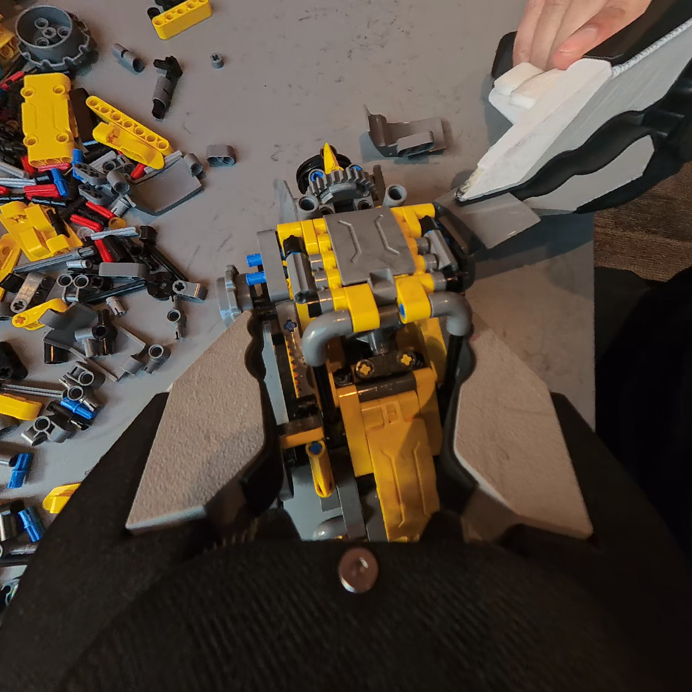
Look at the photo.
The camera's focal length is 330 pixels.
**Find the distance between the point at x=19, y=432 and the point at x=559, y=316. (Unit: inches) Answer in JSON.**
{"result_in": 11.9}

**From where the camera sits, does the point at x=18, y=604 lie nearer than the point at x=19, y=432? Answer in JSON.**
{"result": true}

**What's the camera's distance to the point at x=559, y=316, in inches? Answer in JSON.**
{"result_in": 7.6}

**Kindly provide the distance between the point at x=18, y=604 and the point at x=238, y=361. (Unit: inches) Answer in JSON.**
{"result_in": 2.4}

